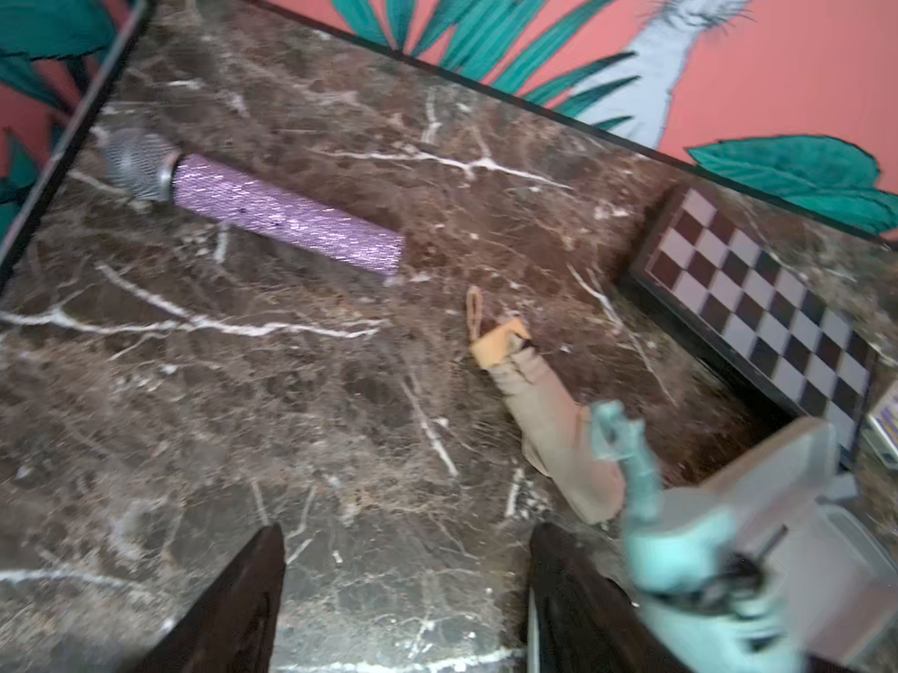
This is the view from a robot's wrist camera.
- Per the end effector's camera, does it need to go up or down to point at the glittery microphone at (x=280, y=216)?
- It's up.
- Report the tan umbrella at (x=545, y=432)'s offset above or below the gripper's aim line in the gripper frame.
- It's 118 mm down.
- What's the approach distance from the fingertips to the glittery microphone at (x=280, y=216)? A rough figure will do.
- It's 246 mm.
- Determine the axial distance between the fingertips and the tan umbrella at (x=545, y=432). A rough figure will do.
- Estimated 170 mm.
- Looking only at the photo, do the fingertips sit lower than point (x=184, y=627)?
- No.
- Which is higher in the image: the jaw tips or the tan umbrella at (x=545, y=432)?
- The tan umbrella at (x=545, y=432) is higher in the image.
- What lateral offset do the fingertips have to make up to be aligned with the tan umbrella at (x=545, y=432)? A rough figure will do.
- 114 mm to the right.
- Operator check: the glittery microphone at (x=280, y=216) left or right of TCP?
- Left, as far as I can tell.
